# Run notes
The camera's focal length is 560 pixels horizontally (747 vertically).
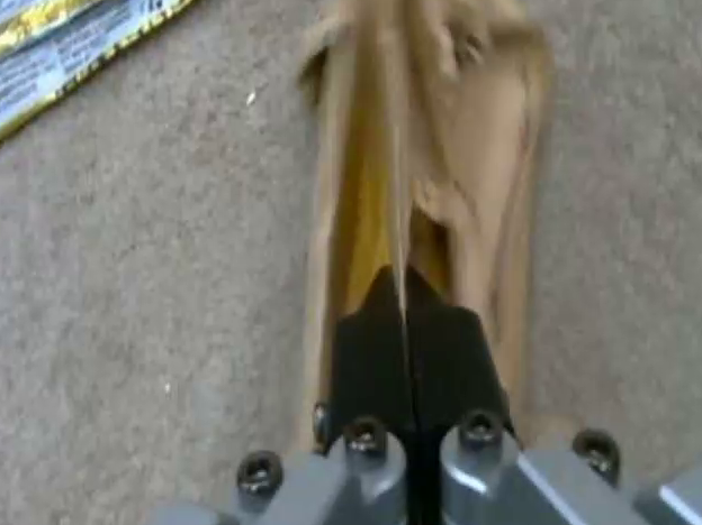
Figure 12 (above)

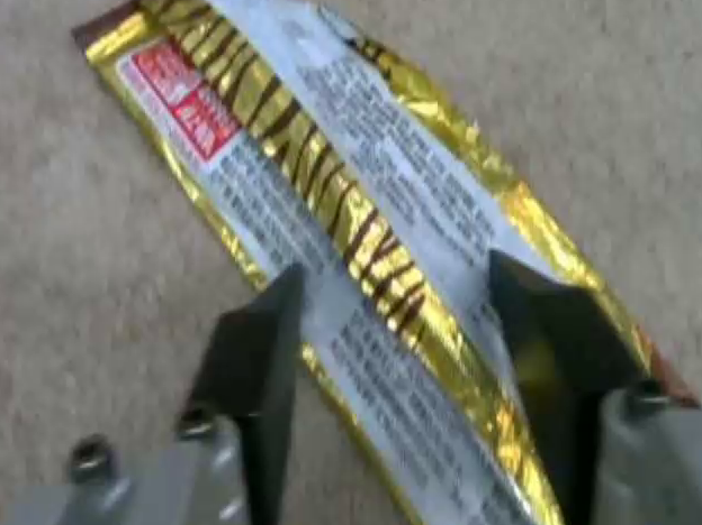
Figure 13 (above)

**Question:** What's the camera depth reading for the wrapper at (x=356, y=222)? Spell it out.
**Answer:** Thirteen centimetres.

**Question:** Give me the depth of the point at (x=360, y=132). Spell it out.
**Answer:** Fifteen centimetres.

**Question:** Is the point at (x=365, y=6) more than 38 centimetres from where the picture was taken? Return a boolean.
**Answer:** False

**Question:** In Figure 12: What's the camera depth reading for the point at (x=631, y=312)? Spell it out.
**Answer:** Fifteen centimetres.

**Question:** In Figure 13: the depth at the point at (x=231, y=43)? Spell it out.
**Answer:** Fifteen centimetres.

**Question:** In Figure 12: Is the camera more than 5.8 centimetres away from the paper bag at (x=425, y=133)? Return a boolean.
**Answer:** True

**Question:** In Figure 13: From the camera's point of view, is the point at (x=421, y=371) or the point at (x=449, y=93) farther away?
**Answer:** The point at (x=449, y=93).

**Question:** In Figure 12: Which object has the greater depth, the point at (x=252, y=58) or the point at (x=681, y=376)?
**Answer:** The point at (x=252, y=58).

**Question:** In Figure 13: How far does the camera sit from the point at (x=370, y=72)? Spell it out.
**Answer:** Fifteen centimetres.

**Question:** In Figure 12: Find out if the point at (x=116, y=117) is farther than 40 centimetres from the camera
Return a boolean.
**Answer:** False

